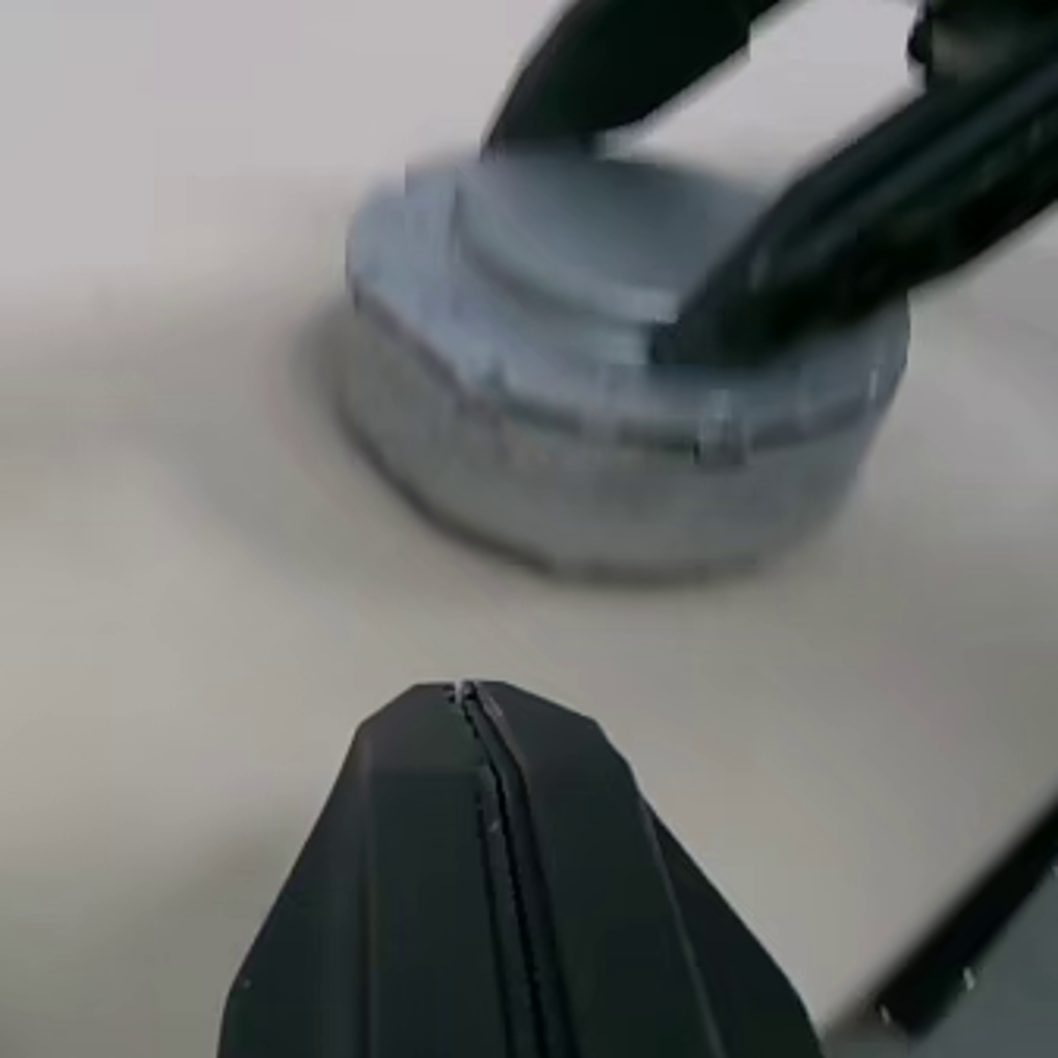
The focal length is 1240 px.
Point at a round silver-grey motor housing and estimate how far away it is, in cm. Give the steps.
Pixel: (513, 277)
Edge pixels: (355, 334), (887, 406)
Size in pixels = sqrt((887 - 355)**2 + (406 - 334)**2) = 537 px
Real size ~ 7.8 cm
Depth = focal length * real size / size in pixels = 1240 * 7.8 / 537 = 18.0 cm
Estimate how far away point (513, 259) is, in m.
0.176
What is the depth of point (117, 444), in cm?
19.2
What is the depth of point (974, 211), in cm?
15.5
